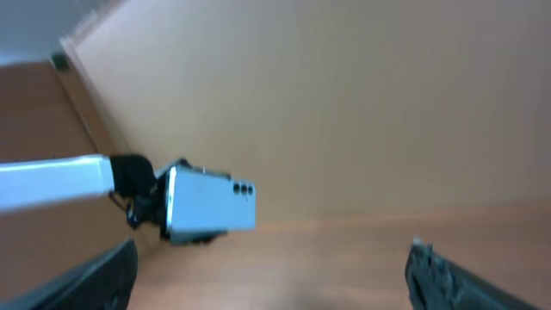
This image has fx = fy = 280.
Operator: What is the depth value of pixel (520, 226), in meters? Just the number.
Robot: 0.494
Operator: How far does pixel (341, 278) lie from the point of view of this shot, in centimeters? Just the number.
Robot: 54.7
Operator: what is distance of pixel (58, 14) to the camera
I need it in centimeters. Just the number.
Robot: 117.0
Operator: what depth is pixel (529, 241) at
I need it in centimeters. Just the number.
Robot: 45.6
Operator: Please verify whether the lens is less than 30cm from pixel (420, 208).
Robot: No.
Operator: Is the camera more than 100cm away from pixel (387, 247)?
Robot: No.
